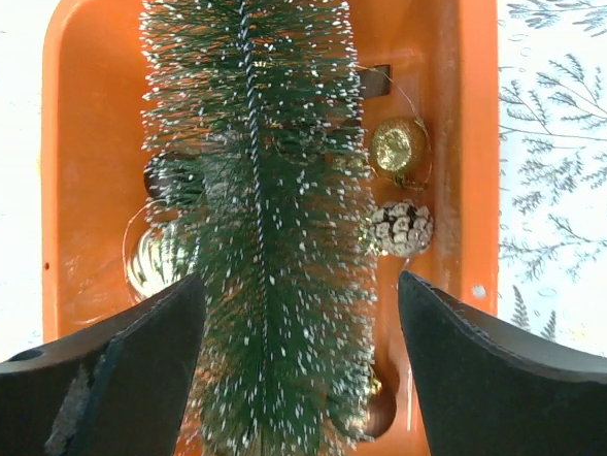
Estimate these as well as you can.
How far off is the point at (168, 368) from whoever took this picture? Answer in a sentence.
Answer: It's 10.9 centimetres away.
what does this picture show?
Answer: An orange bin holding a green artificial Christmas tree or branch with white tips and some ornaments, with dark gripper fingers at the bottom.
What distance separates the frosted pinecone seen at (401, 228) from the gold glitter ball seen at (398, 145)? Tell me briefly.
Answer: Approximately 5.2 centimetres.
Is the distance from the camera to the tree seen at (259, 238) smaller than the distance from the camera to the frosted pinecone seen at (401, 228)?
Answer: Yes.
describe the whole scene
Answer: An orange plastic bin sits on a white surface with a grey leafy branch pattern. A green bristly artificial tree or branch with white tips and a twisted wire stem runs down the middle of the bin, with ornaments lying around and under it. Two dark gripper fingers reach in from the bottom corners.
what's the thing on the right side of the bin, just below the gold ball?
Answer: It's a pinecone with whitish, frosted-looking scales.
